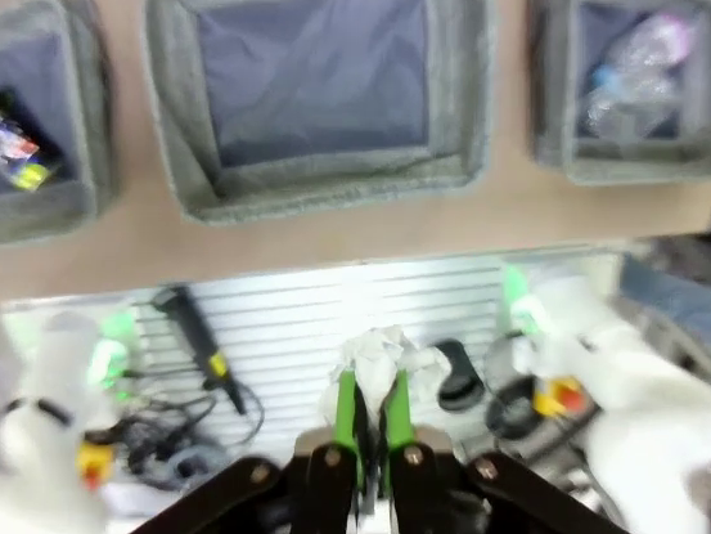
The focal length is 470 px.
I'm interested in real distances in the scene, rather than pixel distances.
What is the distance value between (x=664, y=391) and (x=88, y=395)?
0.78 meters

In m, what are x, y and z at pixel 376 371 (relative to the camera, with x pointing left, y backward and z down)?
(-0.007, -0.143, 0.032)

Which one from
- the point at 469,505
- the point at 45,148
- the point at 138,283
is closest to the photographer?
the point at 469,505

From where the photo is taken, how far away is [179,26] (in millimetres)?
358

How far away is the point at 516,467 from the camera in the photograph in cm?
9.8

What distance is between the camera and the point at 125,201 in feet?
1.45

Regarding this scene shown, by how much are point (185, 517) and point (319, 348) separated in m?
0.67

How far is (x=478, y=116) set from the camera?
1.328ft

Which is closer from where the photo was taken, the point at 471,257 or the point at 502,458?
the point at 502,458

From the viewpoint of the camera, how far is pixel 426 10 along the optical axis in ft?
1.30

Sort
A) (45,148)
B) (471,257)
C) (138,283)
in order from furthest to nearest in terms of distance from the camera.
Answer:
1. (471,257)
2. (138,283)
3. (45,148)

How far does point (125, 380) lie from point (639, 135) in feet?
2.60

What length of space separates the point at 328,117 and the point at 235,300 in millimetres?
356

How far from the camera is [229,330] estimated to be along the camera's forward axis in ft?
2.33

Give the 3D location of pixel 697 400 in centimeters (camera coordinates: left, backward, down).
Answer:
(-42.2, -44.5, 16.0)

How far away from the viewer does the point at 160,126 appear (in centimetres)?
33.5

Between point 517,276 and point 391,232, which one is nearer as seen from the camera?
point 391,232

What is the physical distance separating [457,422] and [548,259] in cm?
38.4

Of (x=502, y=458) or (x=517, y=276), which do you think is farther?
(x=517, y=276)

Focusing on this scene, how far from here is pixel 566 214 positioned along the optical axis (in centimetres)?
53.6

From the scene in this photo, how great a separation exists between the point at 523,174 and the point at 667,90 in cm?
20.4

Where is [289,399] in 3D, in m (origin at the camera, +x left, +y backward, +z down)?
(0.116, -0.796, 0.234)

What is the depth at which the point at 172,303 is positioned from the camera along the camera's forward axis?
2.066ft
